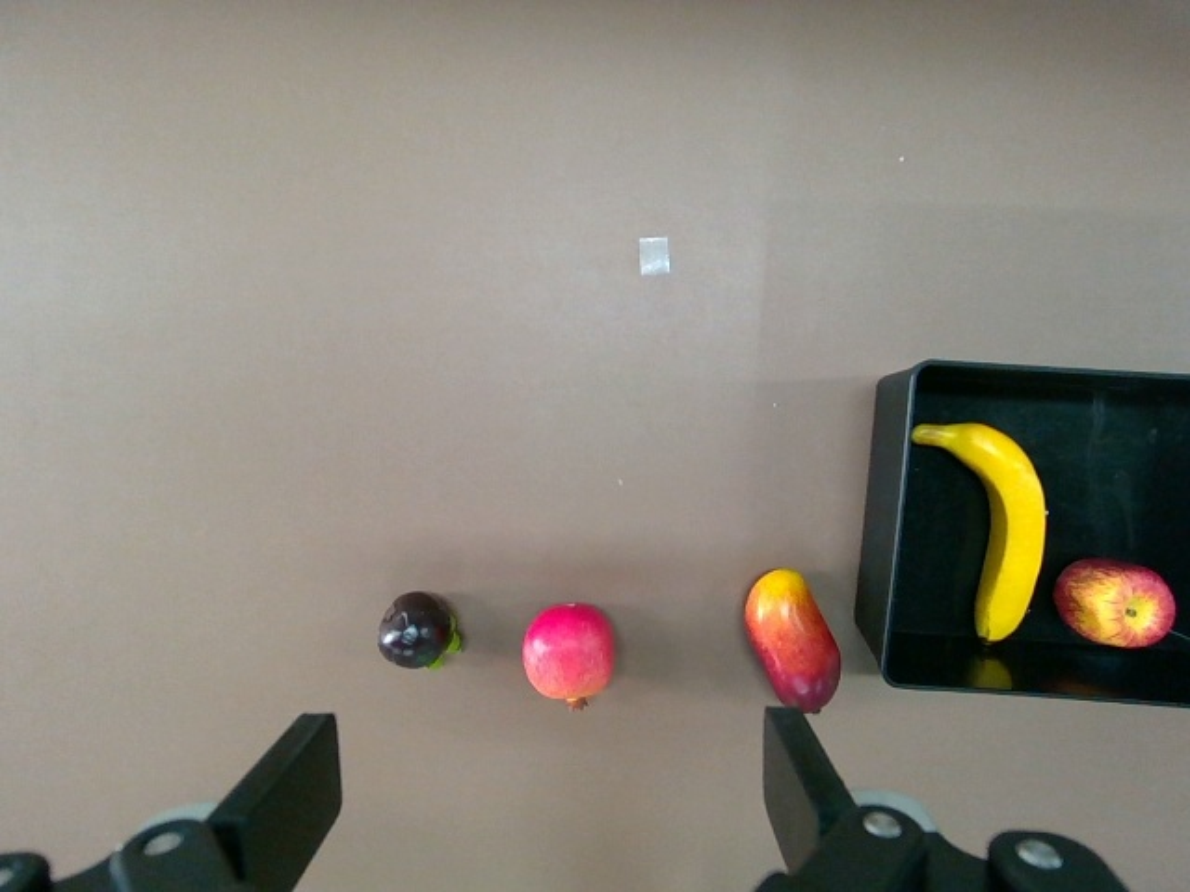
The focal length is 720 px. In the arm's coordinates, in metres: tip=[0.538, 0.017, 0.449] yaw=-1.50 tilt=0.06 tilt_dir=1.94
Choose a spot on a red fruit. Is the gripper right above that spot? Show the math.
Red fruit: at (568, 651)
Where the gripper would land: (618, 470)
Offset right in the picture: about -0.038 m
Offset up in the picture: about -0.133 m
Picture right, in the arm's axes = (cos(yaw), sin(yaw)) = (cos(-1.50), sin(-1.50)) = (0.071, -0.997)
Picture up, in the arm's axes = (-sin(yaw), cos(yaw)) = (0.997, 0.071)
Move = offset right * picture right + offset up * picture up = -0.038 * (0.071, -0.997) + (-0.133) * (0.997, 0.071) = (-0.135, 0.028) m
Goal = tip + move = (0.538, 0.017) + (-0.135, 0.028) = (0.403, 0.045) m
Distance to move = sqrt((-0.135)^2 + 0.028^2) = 0.138 m
Lined up (within 0.02 m)? 0.138 >= 0.02, so no
